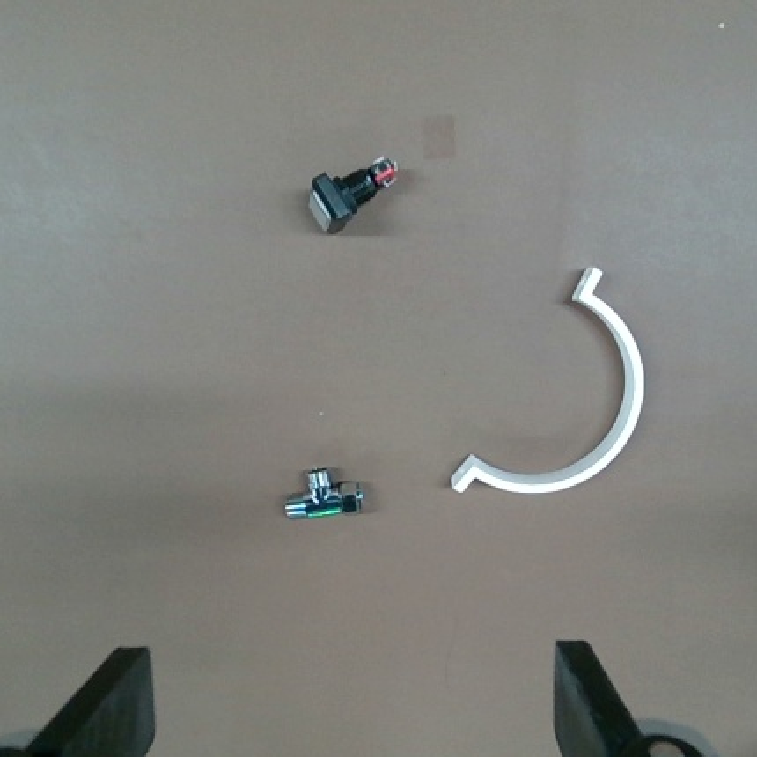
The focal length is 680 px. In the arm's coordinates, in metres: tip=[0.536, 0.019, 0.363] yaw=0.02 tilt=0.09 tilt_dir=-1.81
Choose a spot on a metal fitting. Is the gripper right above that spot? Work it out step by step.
Metal fitting: at (321, 495)
Where the gripper would land: (396, 400)
Offset right in the picture ~ -0.058 m
Offset up in the picture ~ -0.071 m
Picture right, in the arm's axes = (cos(yaw), sin(yaw)) = (cos(0.02), sin(0.02)) = (1.000, 0.020)
Picture up, in the arm's axes = (-sin(yaw), cos(yaw)) = (-0.020, 1.000)
Move = offset right * picture right + offset up * picture up = -0.058 * (1.000, 0.020) + (-0.071) * (-0.020, 1.000) = (-0.057, -0.072) m
Goal = tip + move = (0.536, 0.019) + (-0.057, -0.072) = (0.479, -0.053) m
Length of the move = sqrt((-0.057)**2 + (-0.072)**2) = 0.092 m
Lined up (within 0.02 m)? 0.092 >= 0.02, so no
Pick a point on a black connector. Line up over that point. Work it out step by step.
Black connector: at (347, 194)
Where the gripper would land: (396, 400)
Offset right in the picture ~ -0.029 m
Offset up in the picture ~ 0.150 m
Picture right, in the arm's axes = (cos(yaw), sin(yaw)) = (cos(0.02), sin(0.02)) = (1.000, 0.020)
Picture up, in the arm's axes = (-sin(yaw), cos(yaw)) = (-0.020, 1.000)
Move = offset right * picture right + offset up * picture up = -0.029 * (1.000, 0.020) + 0.150 * (-0.020, 1.000) = (-0.032, 0.149) m
Goal = tip + move = (0.536, 0.019) + (-0.032, 0.149) = (0.504, 0.168) m
Length of the move = sqrt((-0.032)**2 + 0.149**2) = 0.152 m
Already lined up (within 0.02 m)? 0.152 >= 0.02, so no
